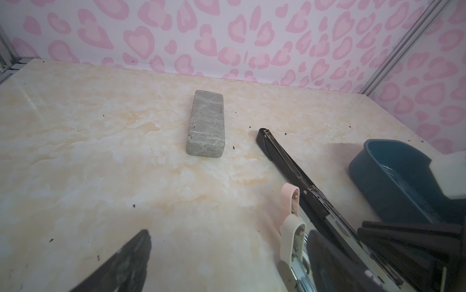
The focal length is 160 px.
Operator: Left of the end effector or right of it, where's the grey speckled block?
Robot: Left
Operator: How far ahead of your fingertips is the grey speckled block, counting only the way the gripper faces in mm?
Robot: About 221 mm
